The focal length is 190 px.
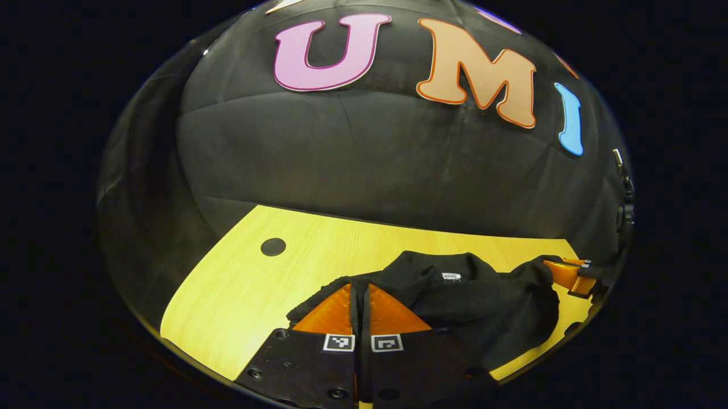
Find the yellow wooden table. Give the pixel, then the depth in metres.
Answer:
(239, 289), 0.204 metres

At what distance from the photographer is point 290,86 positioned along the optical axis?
30.4cm

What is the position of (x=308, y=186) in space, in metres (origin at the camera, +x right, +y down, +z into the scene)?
(-0.137, -0.056, 0.429)

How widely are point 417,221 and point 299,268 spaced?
1.026 ft

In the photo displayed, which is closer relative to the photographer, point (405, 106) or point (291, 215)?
point (405, 106)

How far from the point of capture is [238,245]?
0.957 feet

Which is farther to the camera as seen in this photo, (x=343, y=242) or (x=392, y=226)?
(x=392, y=226)

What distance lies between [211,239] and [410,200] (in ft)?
2.564

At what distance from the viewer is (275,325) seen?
0.174 metres

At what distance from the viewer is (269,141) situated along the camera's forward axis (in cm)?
37.4

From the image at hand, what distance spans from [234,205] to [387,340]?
595mm

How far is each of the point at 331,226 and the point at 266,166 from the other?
0.807 feet

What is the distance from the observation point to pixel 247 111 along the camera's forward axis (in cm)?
33.4

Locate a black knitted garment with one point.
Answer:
(484, 307)

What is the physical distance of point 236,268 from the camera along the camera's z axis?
0.239 meters

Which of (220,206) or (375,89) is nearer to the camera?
(375,89)

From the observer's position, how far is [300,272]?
0.879 feet

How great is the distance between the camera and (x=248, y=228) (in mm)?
346

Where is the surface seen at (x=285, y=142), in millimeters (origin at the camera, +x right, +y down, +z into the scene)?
(-186, -173, 373)
